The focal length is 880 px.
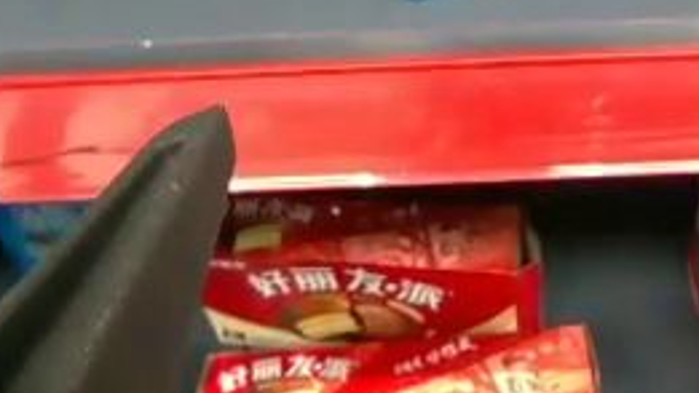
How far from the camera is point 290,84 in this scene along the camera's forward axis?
28.2cm

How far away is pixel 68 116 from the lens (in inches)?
11.69

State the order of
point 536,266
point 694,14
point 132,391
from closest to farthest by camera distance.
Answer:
point 132,391 < point 694,14 < point 536,266

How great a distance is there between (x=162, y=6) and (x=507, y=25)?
116 mm

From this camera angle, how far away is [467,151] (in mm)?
277

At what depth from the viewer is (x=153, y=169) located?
113 millimetres

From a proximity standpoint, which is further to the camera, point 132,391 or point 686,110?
point 686,110

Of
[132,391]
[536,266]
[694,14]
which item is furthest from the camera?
[536,266]

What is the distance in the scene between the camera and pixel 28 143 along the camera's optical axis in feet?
0.989

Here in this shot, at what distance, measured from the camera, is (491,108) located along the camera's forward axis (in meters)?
0.272

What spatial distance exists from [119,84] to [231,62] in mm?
35

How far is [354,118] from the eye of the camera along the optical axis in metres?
0.281

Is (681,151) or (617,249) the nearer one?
(681,151)

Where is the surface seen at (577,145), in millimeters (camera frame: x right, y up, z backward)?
(72, 16, -271)

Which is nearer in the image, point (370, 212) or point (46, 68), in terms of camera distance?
point (46, 68)

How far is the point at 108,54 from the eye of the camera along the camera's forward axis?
0.965ft

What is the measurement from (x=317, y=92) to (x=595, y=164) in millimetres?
91

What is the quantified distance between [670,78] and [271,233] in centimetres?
39.5

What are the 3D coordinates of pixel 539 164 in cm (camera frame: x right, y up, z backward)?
(6.1, 1.0, -27.5)

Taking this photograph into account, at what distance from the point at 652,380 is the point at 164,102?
0.451 metres

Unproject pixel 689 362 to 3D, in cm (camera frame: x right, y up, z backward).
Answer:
(24.7, -12.1, -61.4)

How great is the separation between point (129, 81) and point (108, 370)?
21.2cm

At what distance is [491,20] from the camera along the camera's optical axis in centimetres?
27.2
